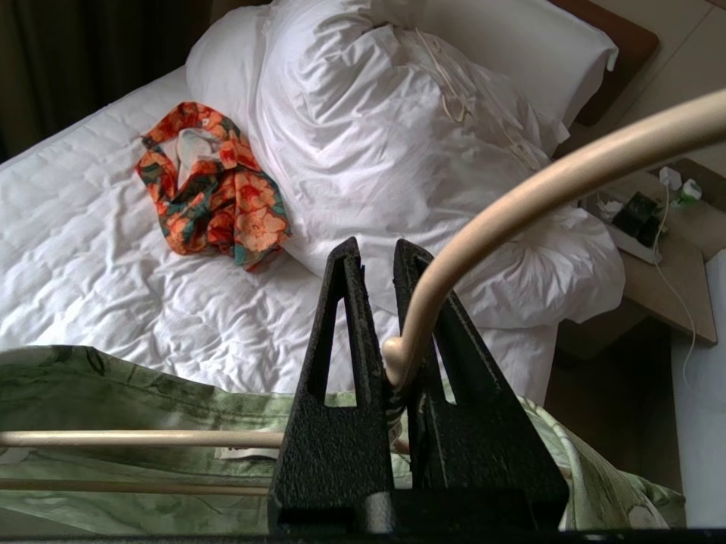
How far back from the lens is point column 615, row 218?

Roughly 1566 millimetres.

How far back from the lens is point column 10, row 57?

Roughly 1367 millimetres.

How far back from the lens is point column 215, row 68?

Roughly 1118 millimetres.

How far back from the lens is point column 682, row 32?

Roughly 1336 millimetres.

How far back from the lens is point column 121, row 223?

Roughly 926 millimetres.

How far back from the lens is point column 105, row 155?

Roughly 1018 millimetres.

